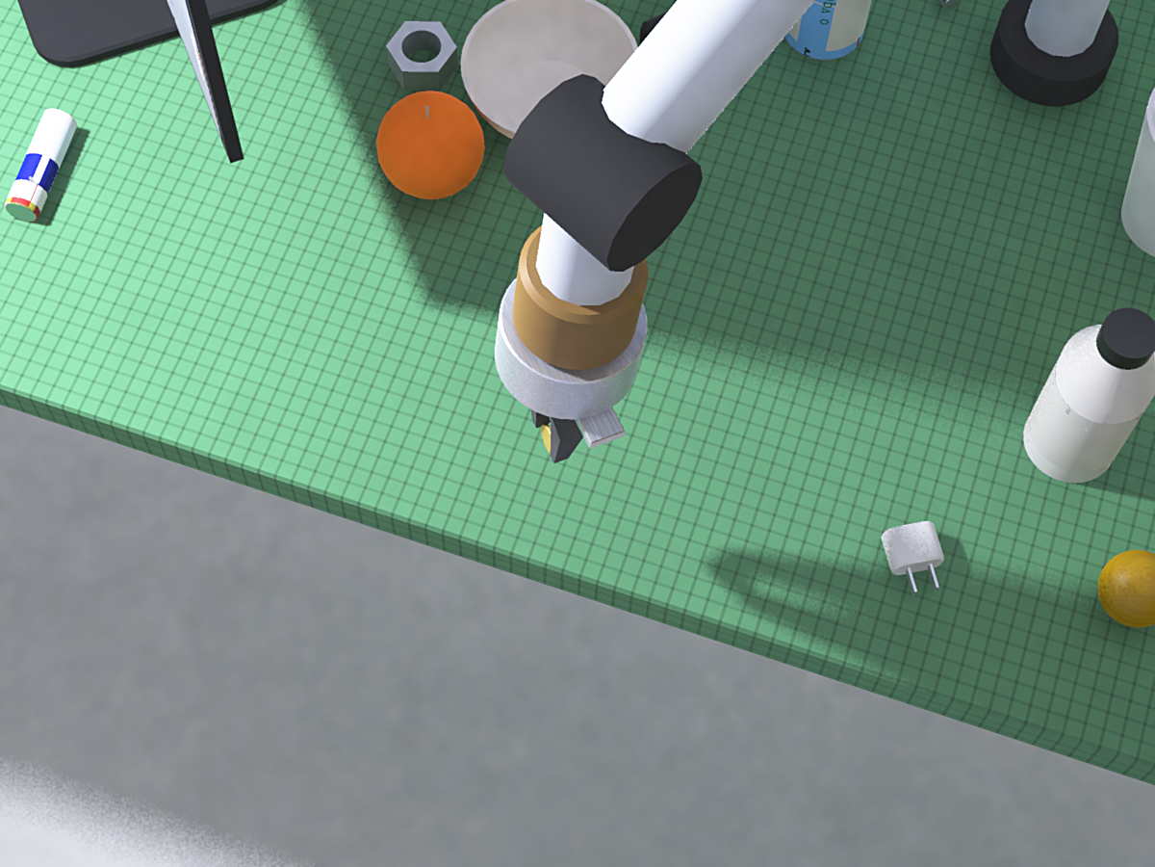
Tell me the distance between the battery @ column 40, row 165 and the bowl @ column 539, row 54.
A. 150 mm B. 316 mm
B
Give me the depth of the charger @ column 913, row 551.
A. 1095 mm B. 2216 mm
A
What distance is the nut @ column 422, row 40 from the camera at?
A. 815 mm B. 347 mm C. 1248 mm D. 532 mm
C
